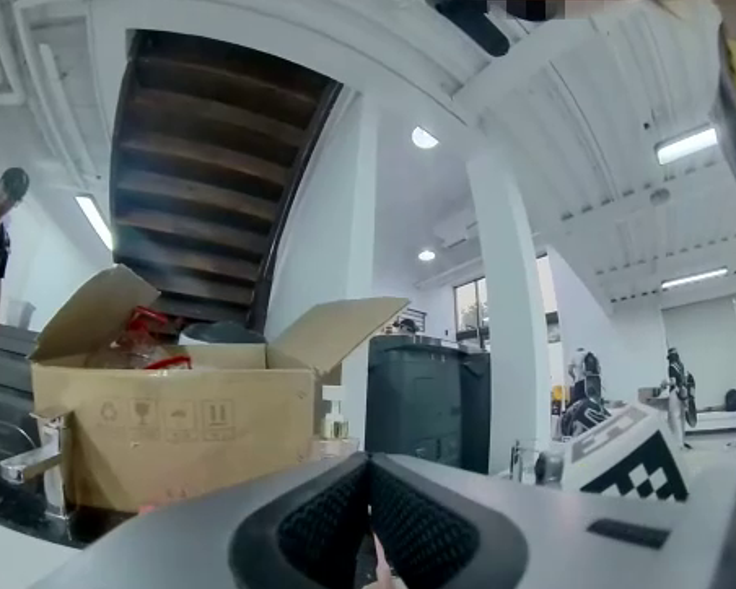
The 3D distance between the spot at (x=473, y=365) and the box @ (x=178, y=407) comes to 1.42 meters.
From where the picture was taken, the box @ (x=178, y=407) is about 0.29 meters away.
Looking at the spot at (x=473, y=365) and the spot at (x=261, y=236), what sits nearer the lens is the spot at (x=473, y=365).
